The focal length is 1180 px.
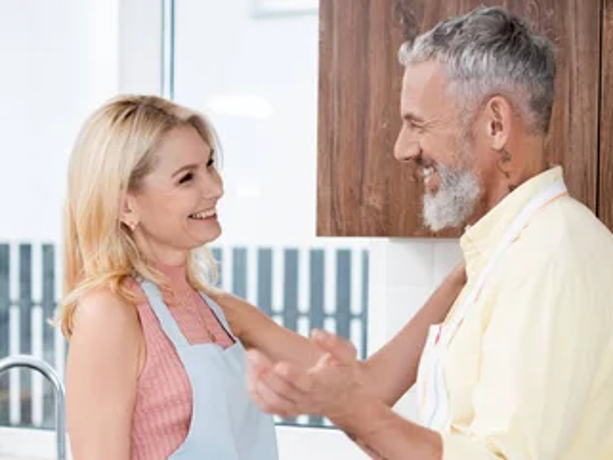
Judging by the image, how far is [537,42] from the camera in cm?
155

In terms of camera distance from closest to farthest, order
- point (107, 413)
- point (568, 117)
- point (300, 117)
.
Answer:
point (107, 413), point (568, 117), point (300, 117)

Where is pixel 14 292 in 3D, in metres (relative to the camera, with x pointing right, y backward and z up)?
(-0.77, -3.08, -0.17)

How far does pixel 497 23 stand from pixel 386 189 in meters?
0.66

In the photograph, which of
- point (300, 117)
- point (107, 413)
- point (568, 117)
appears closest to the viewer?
point (107, 413)

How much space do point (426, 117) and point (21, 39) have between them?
5.63ft

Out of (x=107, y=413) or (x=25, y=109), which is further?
(x=25, y=109)

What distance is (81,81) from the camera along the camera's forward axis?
2.95 meters

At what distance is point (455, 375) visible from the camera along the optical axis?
153cm

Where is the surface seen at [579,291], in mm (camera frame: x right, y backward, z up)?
(314, -1369, -70)

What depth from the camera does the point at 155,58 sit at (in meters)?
2.87

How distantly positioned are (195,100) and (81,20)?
37cm

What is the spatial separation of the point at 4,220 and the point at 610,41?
168 cm

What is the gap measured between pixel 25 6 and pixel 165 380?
1553mm

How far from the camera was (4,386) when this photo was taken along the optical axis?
3.08m

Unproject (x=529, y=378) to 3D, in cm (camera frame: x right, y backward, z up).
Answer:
(25, -134, -17)

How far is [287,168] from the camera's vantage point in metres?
2.80

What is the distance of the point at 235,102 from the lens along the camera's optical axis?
284 cm

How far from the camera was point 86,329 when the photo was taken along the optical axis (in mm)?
1712

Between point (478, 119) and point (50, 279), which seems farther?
point (50, 279)

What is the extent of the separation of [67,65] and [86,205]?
4.14ft

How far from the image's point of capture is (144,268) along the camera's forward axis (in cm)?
185

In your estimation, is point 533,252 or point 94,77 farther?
point 94,77
